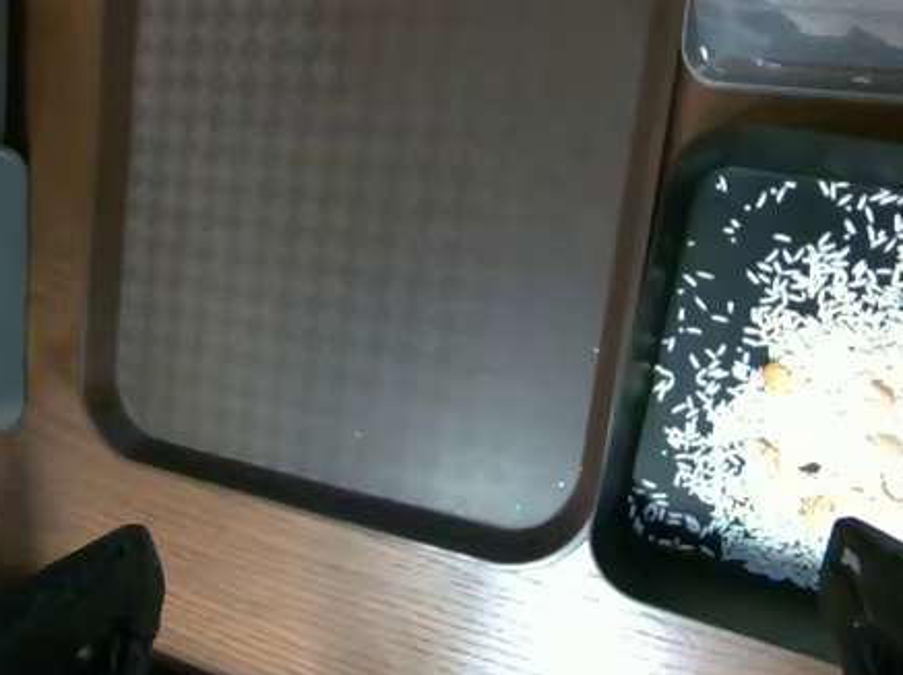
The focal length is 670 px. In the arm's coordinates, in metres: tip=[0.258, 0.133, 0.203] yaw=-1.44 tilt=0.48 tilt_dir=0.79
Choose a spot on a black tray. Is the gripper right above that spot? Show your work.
Black tray: pixel (375, 205)
Spot straight below the gripper: (624, 393)
Offset right in the picture ≈ -0.120 m
Offset up in the picture ≈ 0.084 m
Picture right, in the arm's axes = (cos(yaw), sin(yaw)) = (cos(-1.44), sin(-1.44)) = (0.130, -0.991)
Picture up, in the arm's axes = (-sin(yaw), cos(yaw)) = (0.991, 0.130)
Move = offset right · picture right + offset up · picture up = -0.120 · (0.130, -0.991) + 0.084 · (0.991, 0.130) = (0.068, 0.130) m
Target = tip + move = (0.258, 0.133) + (0.068, 0.130) = (0.326, 0.263) m
Length of the move = √(0.068² + 0.130²) = 0.147 m
Lined up (within 0.02 m)? 0.147 ≥ 0.02, so no
